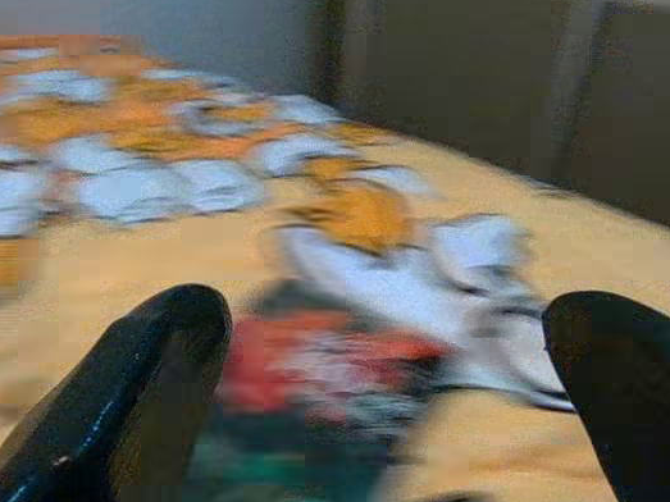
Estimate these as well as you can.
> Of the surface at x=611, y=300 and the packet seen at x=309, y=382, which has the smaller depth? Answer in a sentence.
Looking at the surface at x=611, y=300 and the packet seen at x=309, y=382, the camera sits closer to the surface at x=611, y=300.
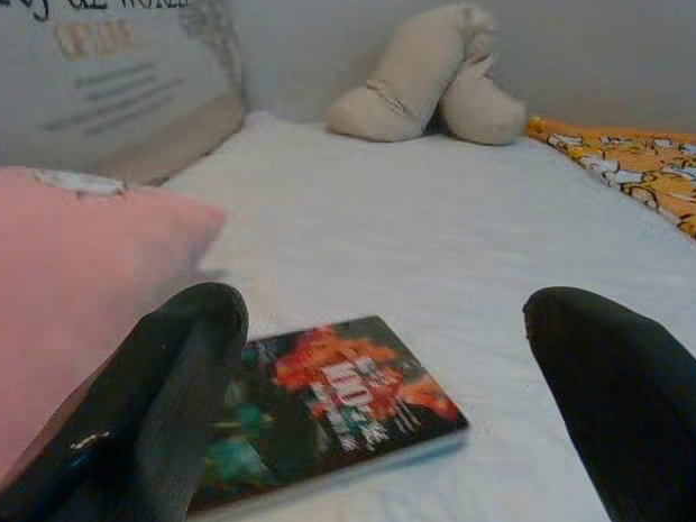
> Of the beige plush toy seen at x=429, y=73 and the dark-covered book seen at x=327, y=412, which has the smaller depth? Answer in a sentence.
Looking at the beige plush toy seen at x=429, y=73 and the dark-covered book seen at x=327, y=412, the camera sits closer to the dark-covered book.
